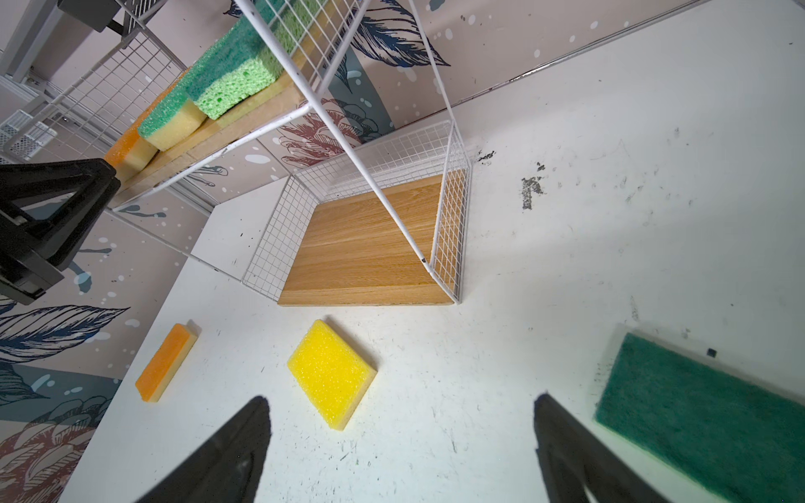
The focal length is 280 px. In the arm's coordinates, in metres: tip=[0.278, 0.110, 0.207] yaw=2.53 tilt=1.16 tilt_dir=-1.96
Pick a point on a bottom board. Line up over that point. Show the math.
Bottom board: at (365, 244)
Going straight down, the gripper lands at: (505, 446)
Offset right in the image ~ -0.145 m
Offset up in the image ~ 0.239 m
Image right, in the arm's axes = (cos(yaw), sin(yaw)) = (cos(2.53), sin(2.53)) = (-0.819, 0.574)
Image up, in the arm's axes = (-sin(yaw), cos(yaw)) = (-0.574, -0.819)
Move = offset right * image right + offset up * image up = -0.145 * (-0.819, 0.574) + 0.239 * (-0.574, -0.819) = (-0.018, -0.279) m
New position = tip + move = (0.278, 0.110) + (-0.018, -0.279) = (0.260, -0.169) m
Distance to move = sqrt((-0.018)**2 + (-0.279)**2) = 0.280 m
Lined up to begin with (within 0.02 m)? 0.280 >= 0.02, so no
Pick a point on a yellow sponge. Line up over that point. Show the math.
Yellow sponge: at (332, 369)
Going straight down, the gripper lands at: (505, 446)
Offset right in the image ~ -0.179 m
Offset up in the image ~ 0.077 m
Image right, in the arm's axes = (cos(yaw), sin(yaw)) = (cos(2.53), sin(2.53)) = (-0.819, 0.574)
Image up, in the arm's axes = (-sin(yaw), cos(yaw)) = (-0.574, -0.819)
Move = offset right * image right + offset up * image up = -0.179 * (-0.819, 0.574) + 0.077 * (-0.574, -0.819) = (0.102, -0.166) m
New position = tip + move = (0.278, 0.110) + (0.102, -0.166) = (0.380, -0.056) m
Distance to move = sqrt(0.102**2 + (-0.166)**2) = 0.195 m
Lined up to begin with (within 0.02 m)? 0.195 >= 0.02, so no
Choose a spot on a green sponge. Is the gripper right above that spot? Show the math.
Green sponge: at (705, 418)
Going straight down, the gripper lands at: (505, 446)
Offset right in the image ~ 0.131 m
Offset up in the image ~ 0.009 m
Image right, in the arm's axes = (cos(yaw), sin(yaw)) = (cos(2.53), sin(2.53)) = (-0.819, 0.574)
Image up, in the arm's axes = (-sin(yaw), cos(yaw)) = (-0.574, -0.819)
Move = offset right * image right + offset up * image up = 0.131 * (-0.819, 0.574) + 0.009 * (-0.574, -0.819) = (-0.112, 0.068) m
New position = tip + move = (0.278, 0.110) + (-0.112, 0.068) = (0.166, 0.178) m
Distance to move = sqrt((-0.112)**2 + 0.068**2) = 0.131 m
Lined up (within 0.02 m)? 0.131 >= 0.02, so no
